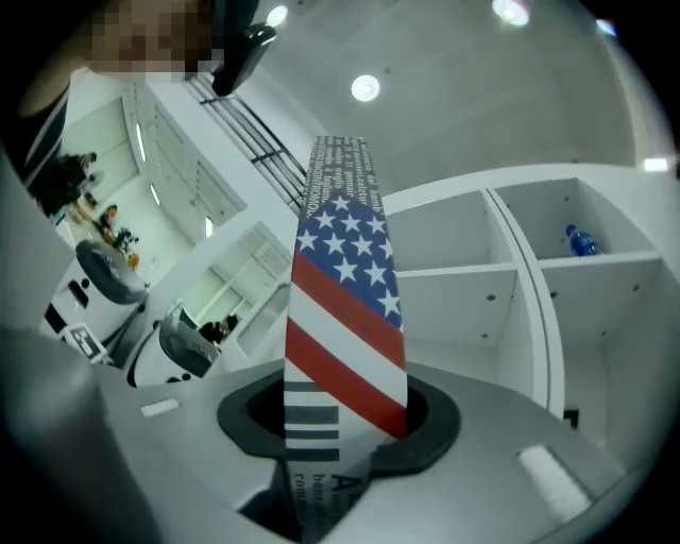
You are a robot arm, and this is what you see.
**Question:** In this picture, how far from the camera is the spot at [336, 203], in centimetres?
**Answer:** 9.0 centimetres

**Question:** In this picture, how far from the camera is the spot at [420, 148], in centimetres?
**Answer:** 281.9 centimetres

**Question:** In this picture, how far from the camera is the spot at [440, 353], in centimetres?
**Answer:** 33.8 centimetres

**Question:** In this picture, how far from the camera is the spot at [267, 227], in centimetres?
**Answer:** 181.3 centimetres

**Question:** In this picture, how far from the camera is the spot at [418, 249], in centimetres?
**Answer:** 58.7 centimetres

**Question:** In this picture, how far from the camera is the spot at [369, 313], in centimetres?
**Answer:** 6.5 centimetres

